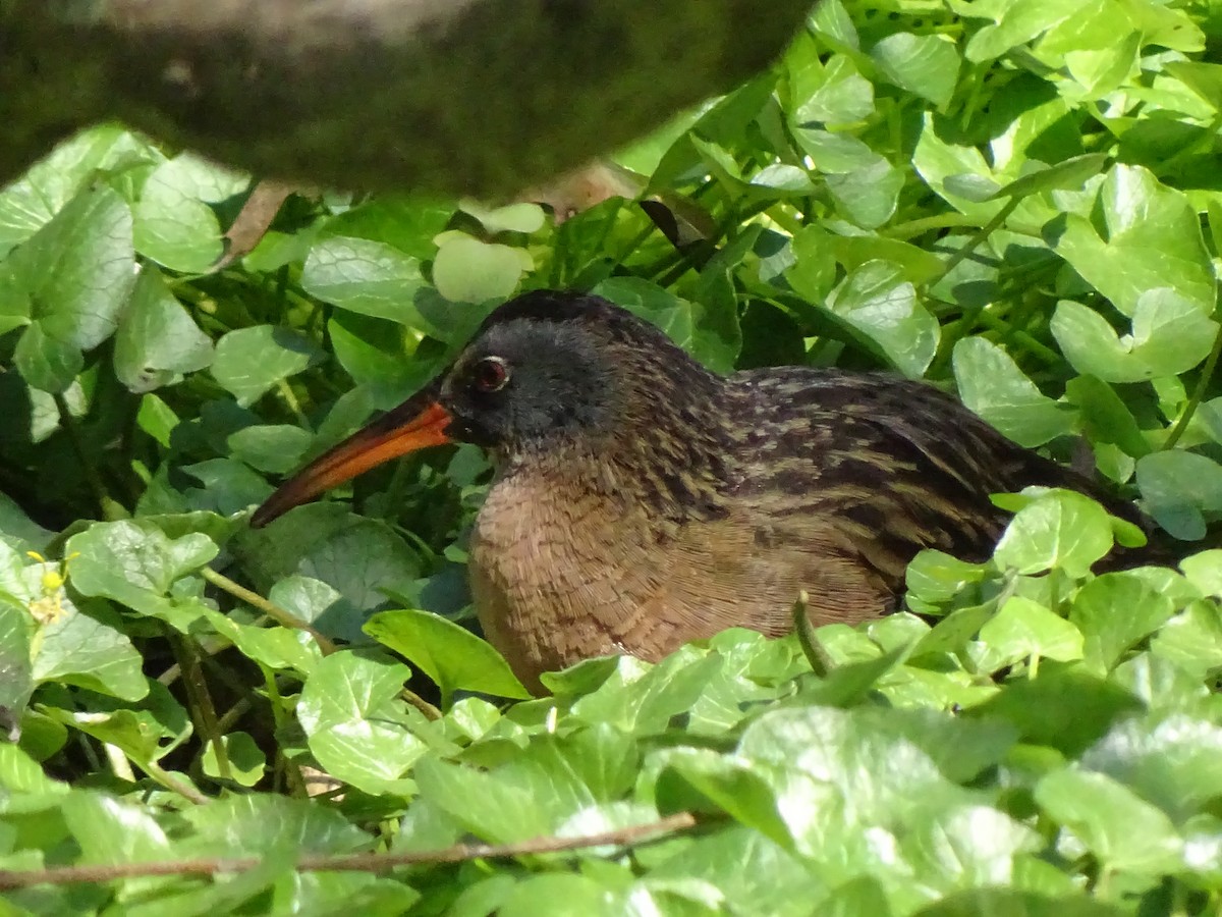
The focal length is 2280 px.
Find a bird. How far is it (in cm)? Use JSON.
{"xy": [685, 485], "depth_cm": 45.1}
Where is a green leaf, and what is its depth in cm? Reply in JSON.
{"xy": [270, 827], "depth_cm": 32.2}
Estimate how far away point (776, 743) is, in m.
0.311
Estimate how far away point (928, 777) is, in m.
0.309
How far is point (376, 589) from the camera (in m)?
0.439
